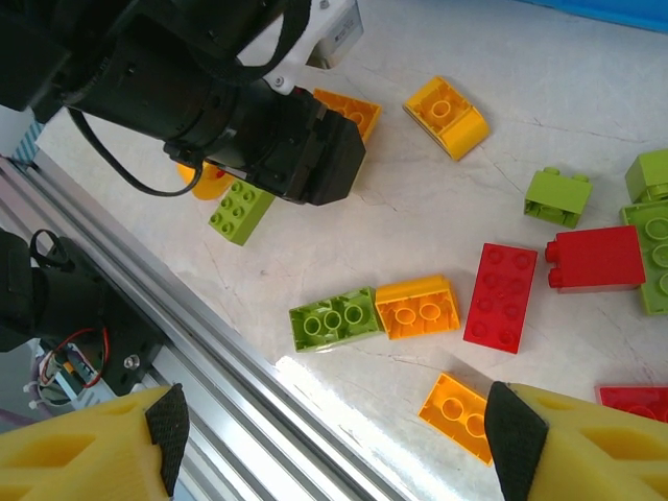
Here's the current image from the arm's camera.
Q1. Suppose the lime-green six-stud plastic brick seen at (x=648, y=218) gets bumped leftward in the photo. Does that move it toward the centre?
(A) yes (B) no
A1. (A)

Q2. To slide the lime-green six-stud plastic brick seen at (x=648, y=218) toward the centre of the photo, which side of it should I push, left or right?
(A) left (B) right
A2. (B)

